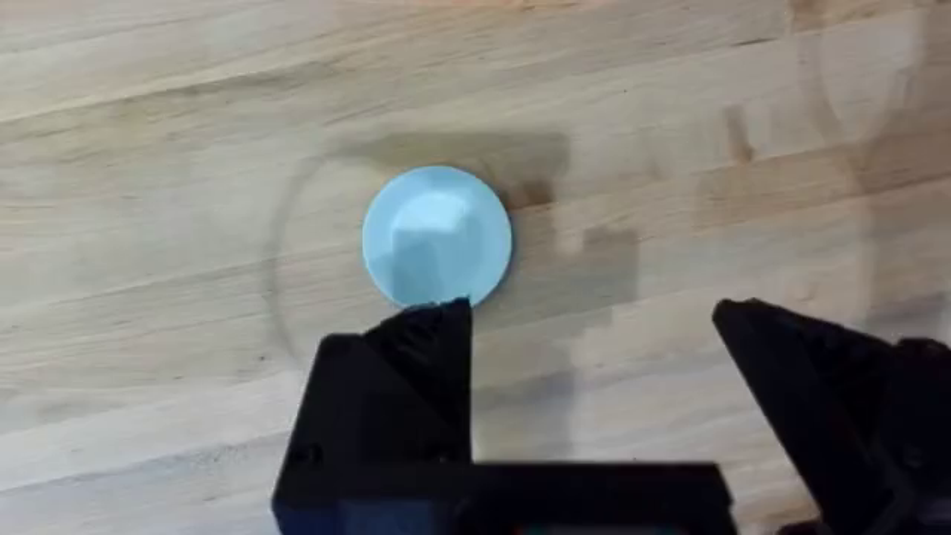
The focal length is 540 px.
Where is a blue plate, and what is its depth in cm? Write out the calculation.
Position in the image: (439, 237)
Edge pixels: (361, 238), (511, 234)
Apparent size = √((511 - 361)² + (238 - 234)²) = 150 px
Physical size ≈ 11.6 cm
Distance from the camera = focal length × physical size / apparent size = 540 × 11.6 / 150 = 41.8 cm
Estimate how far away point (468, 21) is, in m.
0.406
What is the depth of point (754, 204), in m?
0.436
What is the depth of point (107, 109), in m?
0.400
